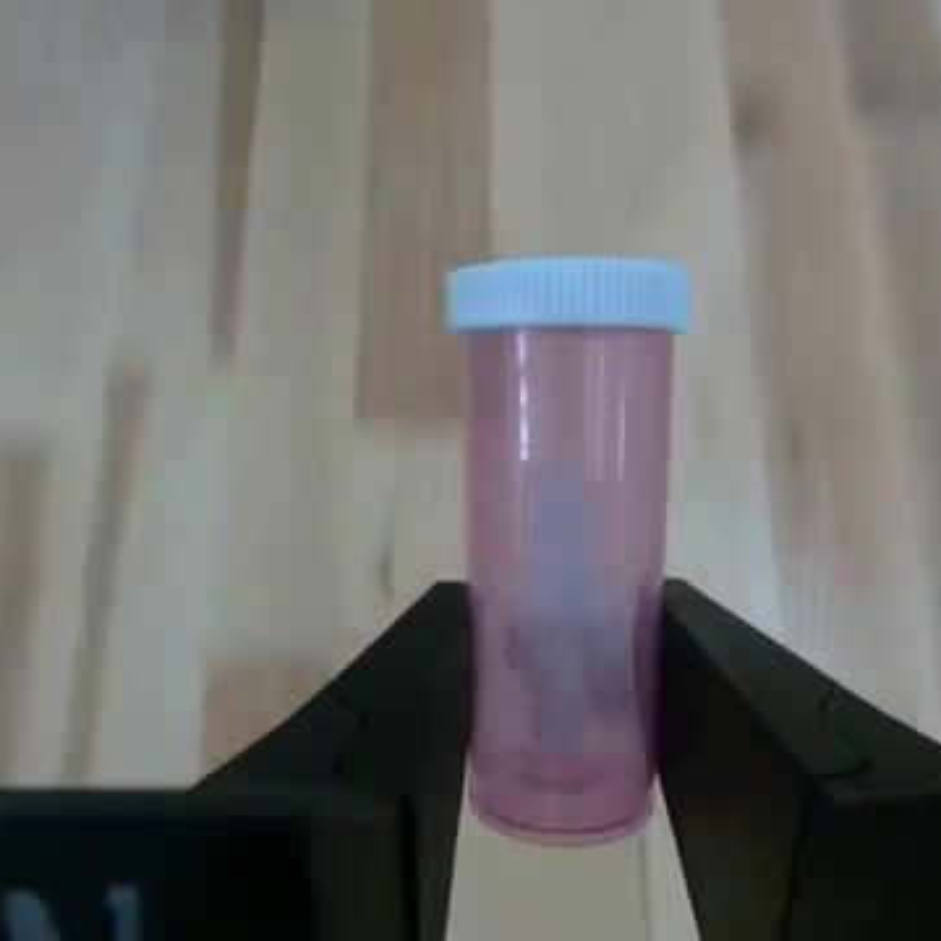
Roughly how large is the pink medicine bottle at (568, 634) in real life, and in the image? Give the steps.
Actual size ~ 6.2 cm
Edges: (568, 257), (568, 842)
Size in pixels = 842 - 257 = 585 px
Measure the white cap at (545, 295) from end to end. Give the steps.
Actual size ~ 2.6 cm
Edges: (448, 295), (688, 295)
Size in pixels = 688 - 448 = 240 px
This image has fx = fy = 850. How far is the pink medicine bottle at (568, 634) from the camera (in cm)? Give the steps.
Depth = focal length * actual size / size in pixels = 850 * 6.2 / 585 = 9.0 cm
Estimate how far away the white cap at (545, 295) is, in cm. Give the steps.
Depth = focal length * actual size / size in pixels = 850 * 2.6 / 240 = 9.2 cm
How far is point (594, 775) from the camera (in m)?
0.091
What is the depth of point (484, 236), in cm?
30.2
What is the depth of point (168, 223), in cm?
31.5
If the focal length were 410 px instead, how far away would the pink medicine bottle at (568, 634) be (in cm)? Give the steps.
Depth = focal length * actual size / size in pixels = 410 * 6.2 / 585 = 4.3 cm
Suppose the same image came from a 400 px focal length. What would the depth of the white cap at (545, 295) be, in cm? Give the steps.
Depth = focal length * actual size / size in pixels = 400 * 2.6 / 240 = 4.3 cm
